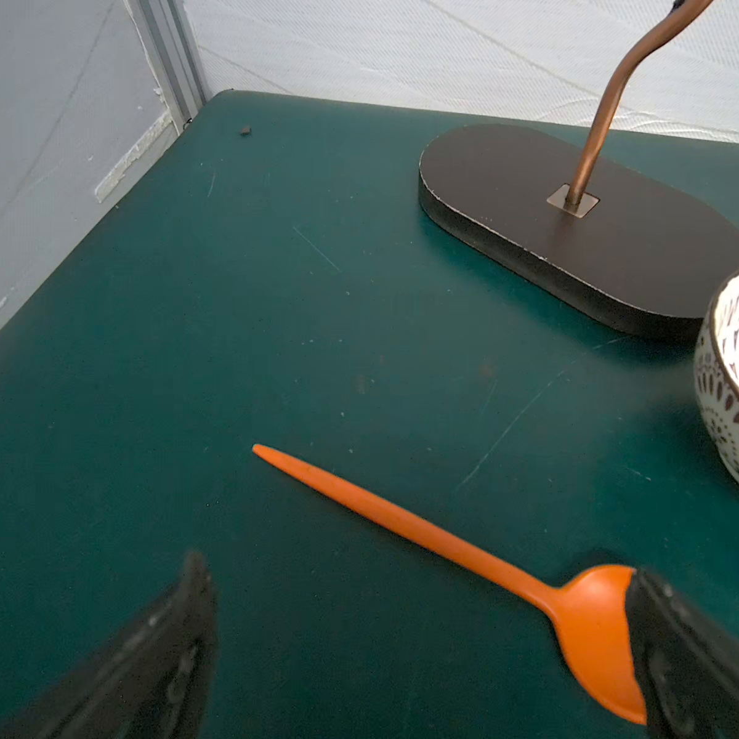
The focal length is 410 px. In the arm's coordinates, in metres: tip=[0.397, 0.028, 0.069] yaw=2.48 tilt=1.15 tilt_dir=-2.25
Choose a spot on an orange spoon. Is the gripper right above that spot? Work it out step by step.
Orange spoon: pixel (446, 542)
Where the gripper would land: (418, 631)
Offset right in the image ≈ 0.011 m
Offset up in the image ≈ 0.026 m
Image right, in the arm's axes = (cos(yaw), sin(yaw)) = (cos(2.48), sin(2.48)) = (-0.789, 0.614)
Image up, in the arm's axes = (-sin(yaw), cos(yaw)) = (-0.614, -0.789)
Move = offset right · image right + offset up · image up = 0.011 · (-0.789, 0.614) + 0.026 · (-0.614, -0.789) = (-0.025, -0.014) m
New position = tip + move = (0.397, 0.028) + (-0.025, -0.014) = (0.372, 0.014) m
Distance to move = √((-0.025)² + (-0.014)²) = 0.029 m
Lined up (within 0.02 m)? 0.029 ≥ 0.02, so no
